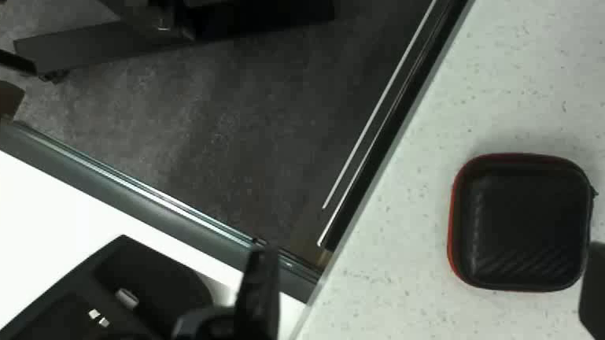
Find the depth of the spot at pixel [263, 16].
[A] 47.5 in
[B] 70.1 in
=> A
Identify the one closer to the camera: the spot at pixel [160, 141] or the spot at pixel [522, 166].
[A] the spot at pixel [160, 141]
[B] the spot at pixel [522, 166]
=> B
Estimate how far from the lens the spot at pixel [54, 182] is.
[A] 15.5 in
[B] 22.2 in
=> A
Is the spot at pixel [160, 47] nearer than 100 in to the camera or not?
[A] Yes
[B] No
=> A
Depth reading at the spot at pixel [5, 57]?
[A] 74.8 in
[B] 129.0 in
[C] 43.4 in
=> C
